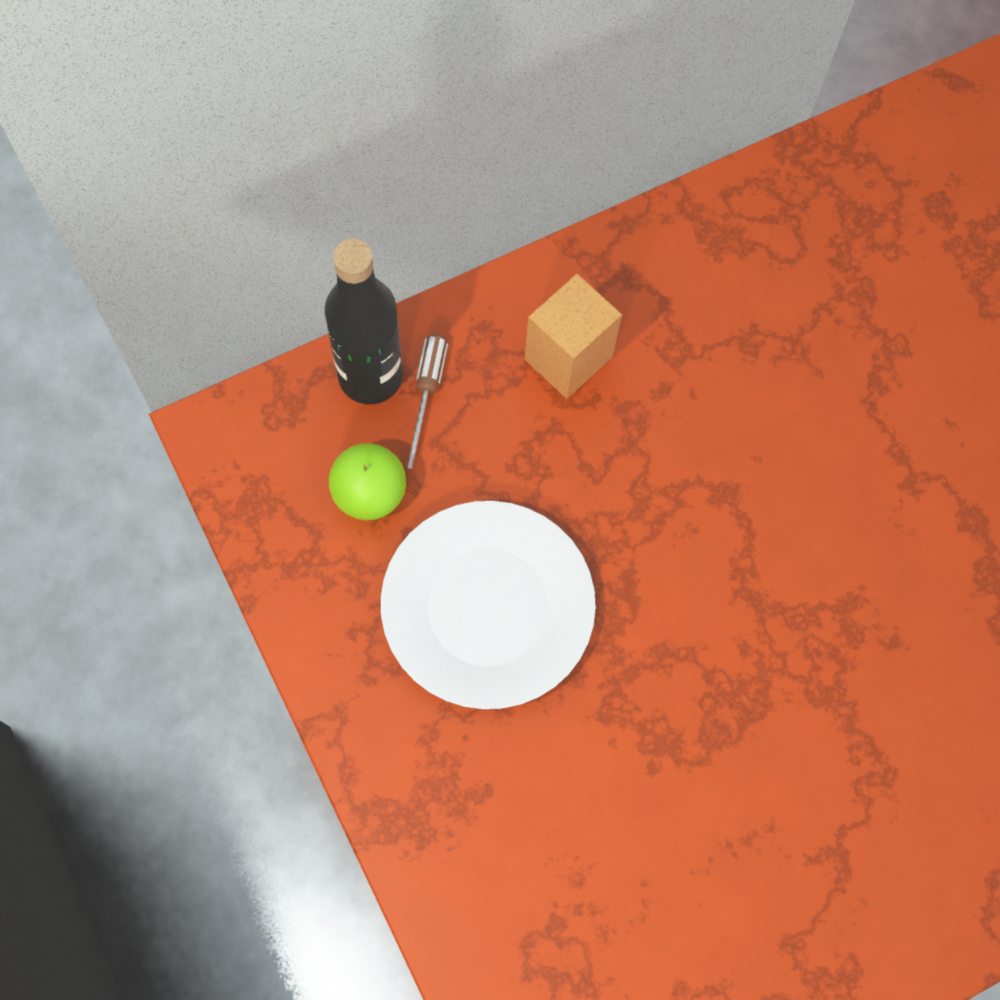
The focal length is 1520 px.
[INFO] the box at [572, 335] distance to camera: 1.31 m
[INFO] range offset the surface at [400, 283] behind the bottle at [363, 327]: 0.96 m
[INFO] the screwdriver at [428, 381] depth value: 1.37 m
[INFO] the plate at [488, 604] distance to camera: 1.33 m
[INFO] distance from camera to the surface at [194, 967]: 1.95 m
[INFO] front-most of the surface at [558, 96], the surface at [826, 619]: The surface at [826, 619]
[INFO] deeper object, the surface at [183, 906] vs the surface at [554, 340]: The surface at [183, 906]
